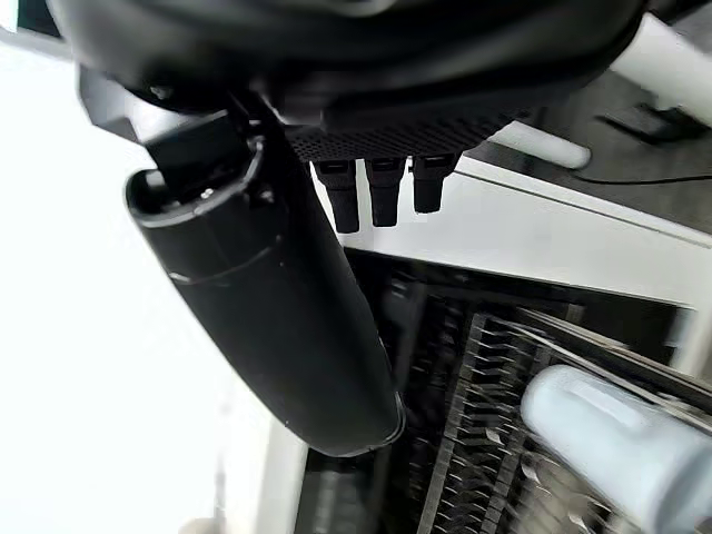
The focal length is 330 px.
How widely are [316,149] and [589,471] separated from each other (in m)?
0.34

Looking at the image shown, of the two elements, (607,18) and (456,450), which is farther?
(456,450)

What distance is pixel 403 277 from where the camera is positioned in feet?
1.24

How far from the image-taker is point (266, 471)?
33.8 centimetres

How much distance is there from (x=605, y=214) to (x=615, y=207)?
2.2 centimetres

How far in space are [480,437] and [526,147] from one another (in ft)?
2.35

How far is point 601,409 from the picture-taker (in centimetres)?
28.7

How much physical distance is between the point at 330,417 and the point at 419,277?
0.32m

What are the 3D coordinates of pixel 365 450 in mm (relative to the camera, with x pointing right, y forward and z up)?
(3, 93, -49)

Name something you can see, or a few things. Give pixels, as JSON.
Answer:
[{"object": "mug", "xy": [606, 428]}]

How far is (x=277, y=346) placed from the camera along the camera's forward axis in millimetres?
65

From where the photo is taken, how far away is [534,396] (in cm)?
35.1

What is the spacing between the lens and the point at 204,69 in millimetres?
46

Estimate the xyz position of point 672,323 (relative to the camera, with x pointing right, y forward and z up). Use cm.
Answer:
(53.6, 56.9, -8.2)

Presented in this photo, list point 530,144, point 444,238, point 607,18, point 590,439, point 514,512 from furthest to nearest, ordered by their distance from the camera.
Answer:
point 530,144 > point 514,512 > point 444,238 > point 590,439 > point 607,18

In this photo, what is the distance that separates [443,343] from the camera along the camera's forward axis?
16.45 inches

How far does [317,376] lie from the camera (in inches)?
2.77

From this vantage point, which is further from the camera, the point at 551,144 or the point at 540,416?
the point at 551,144
